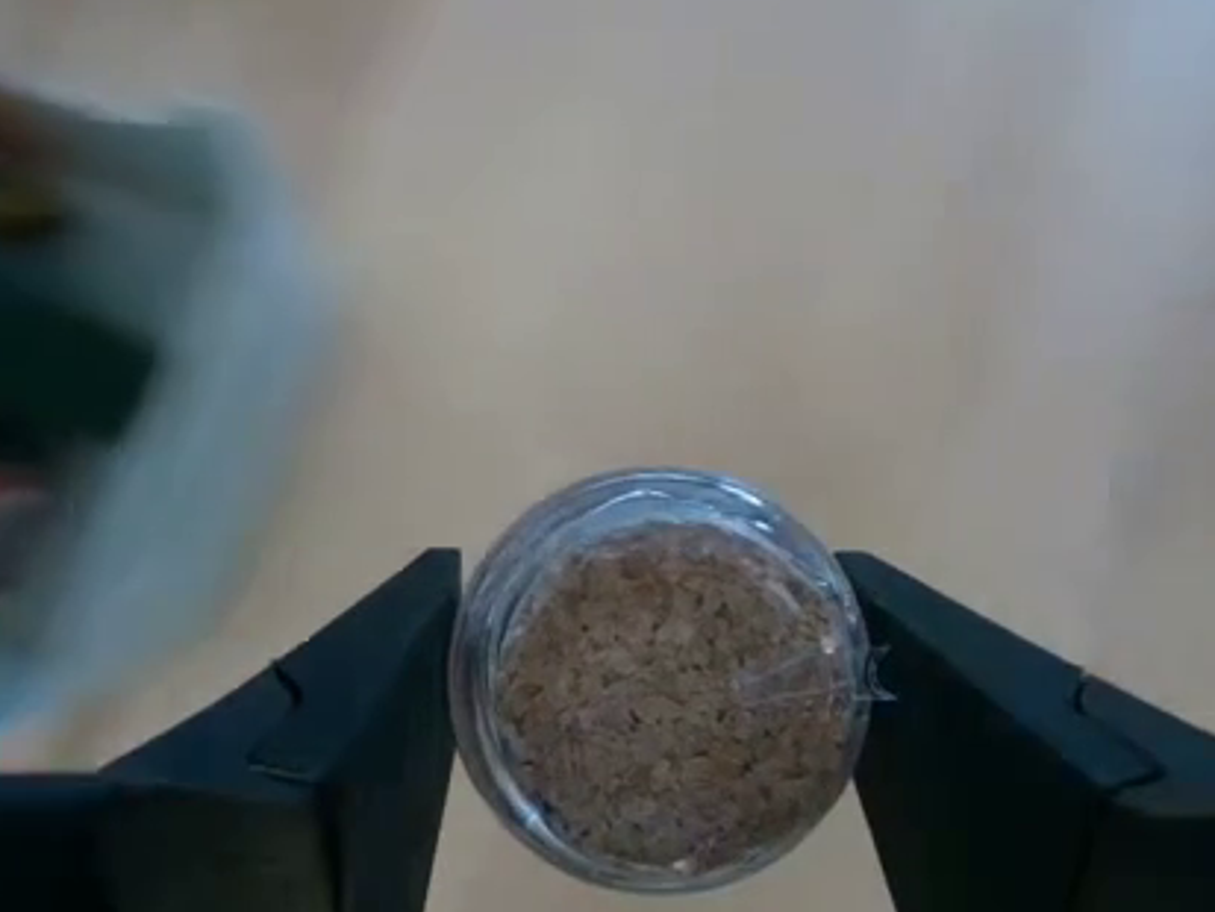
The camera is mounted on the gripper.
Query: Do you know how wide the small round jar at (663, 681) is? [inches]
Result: 1.5 in
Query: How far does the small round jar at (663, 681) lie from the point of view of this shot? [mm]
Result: 84 mm
